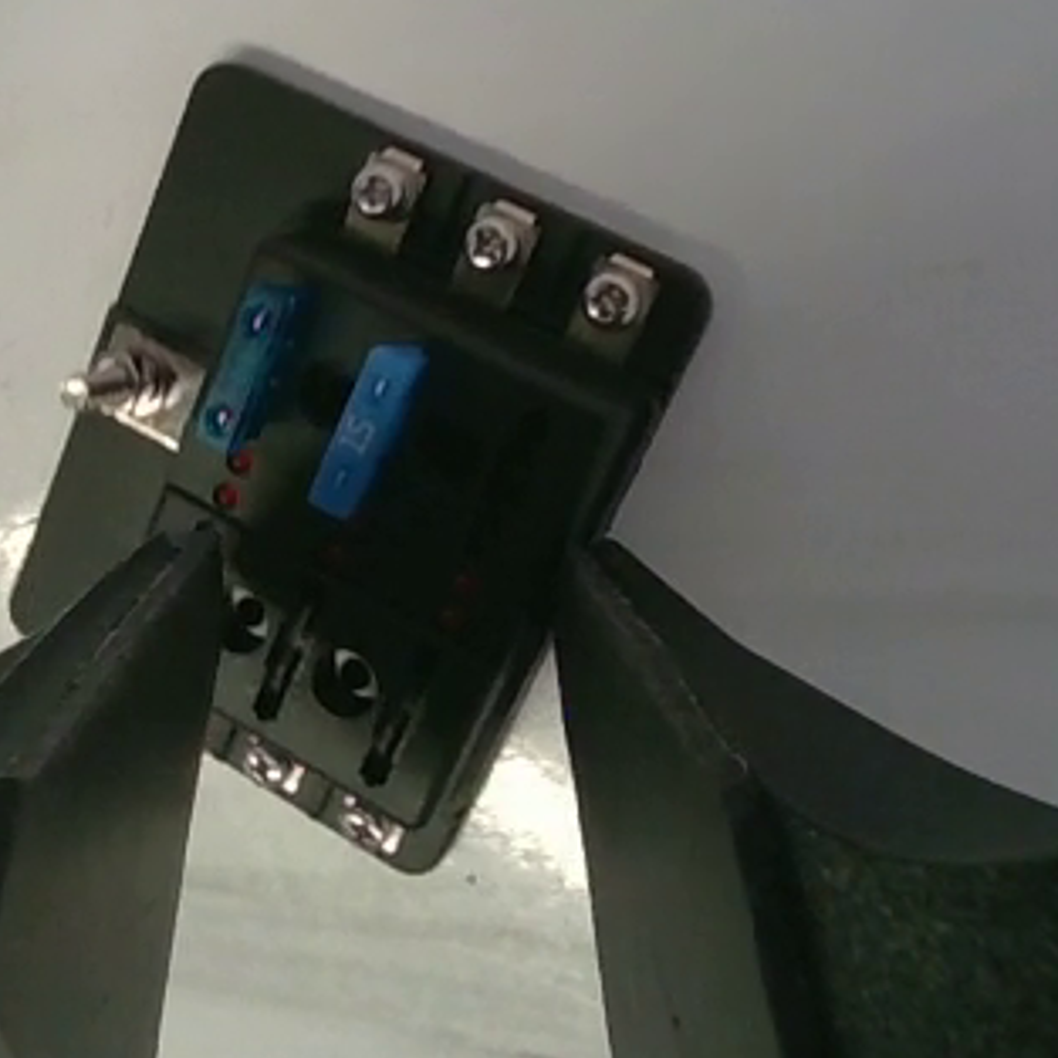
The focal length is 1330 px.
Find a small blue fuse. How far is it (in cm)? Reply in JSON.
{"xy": [390, 376], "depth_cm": 15.0}
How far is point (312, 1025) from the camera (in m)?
0.188
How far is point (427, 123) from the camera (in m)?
0.165
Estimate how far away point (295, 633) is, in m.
0.163
